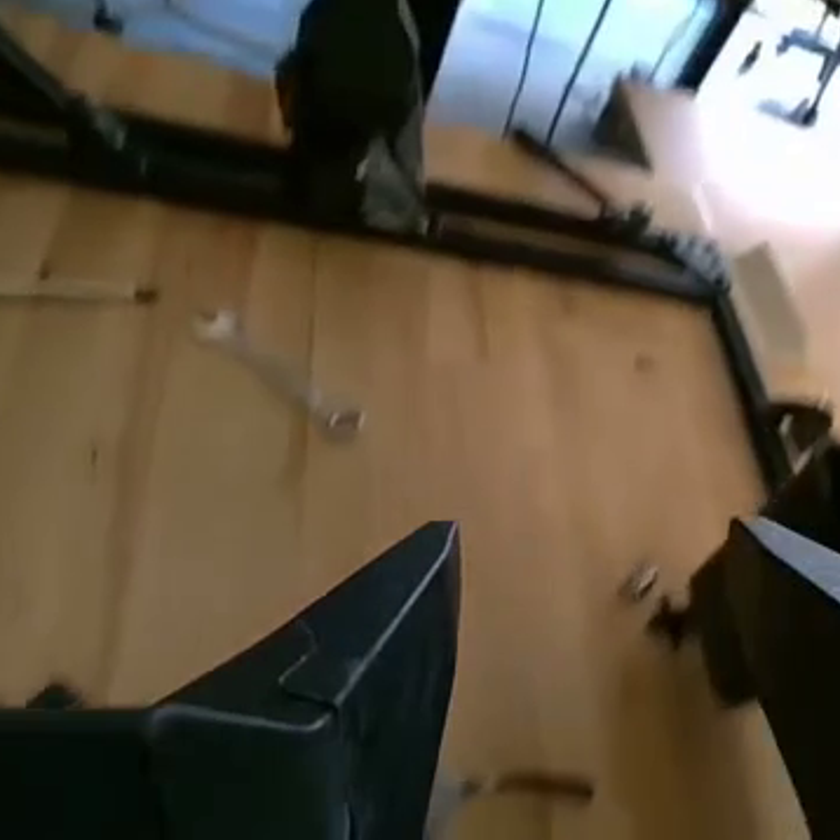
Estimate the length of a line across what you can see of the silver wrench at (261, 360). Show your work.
True size ≈ 13.5 cm
Edge pixels: (201, 314), (358, 433)
Apparent size = √((358 - 201)² + (433 - 314)²) = 197 px
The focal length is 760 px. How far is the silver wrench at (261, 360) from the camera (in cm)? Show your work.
Distance from the camera = focal length · true size / apparent size = 760 · 13.5 / 197 = 52.1 cm
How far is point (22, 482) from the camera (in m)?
0.408
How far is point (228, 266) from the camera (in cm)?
54.4
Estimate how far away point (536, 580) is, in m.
0.489
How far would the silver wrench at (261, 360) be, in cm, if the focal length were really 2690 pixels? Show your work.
Distance from the camera = focal length · true size / apparent size = 2690 · 13.5 / 197 = 184.3 cm
